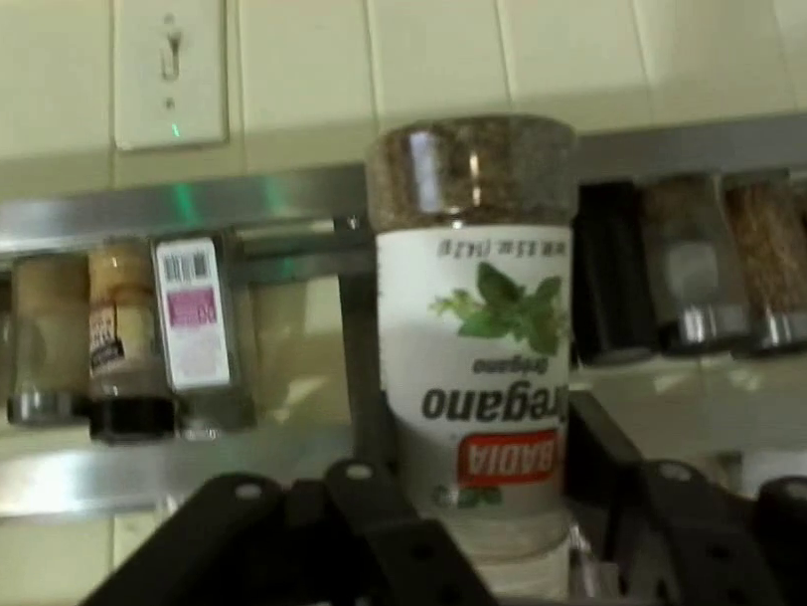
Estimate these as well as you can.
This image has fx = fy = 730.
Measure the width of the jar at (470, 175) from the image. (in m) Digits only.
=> 0.038
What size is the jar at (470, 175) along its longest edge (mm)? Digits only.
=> 86
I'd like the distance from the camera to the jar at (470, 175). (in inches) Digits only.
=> 5.5
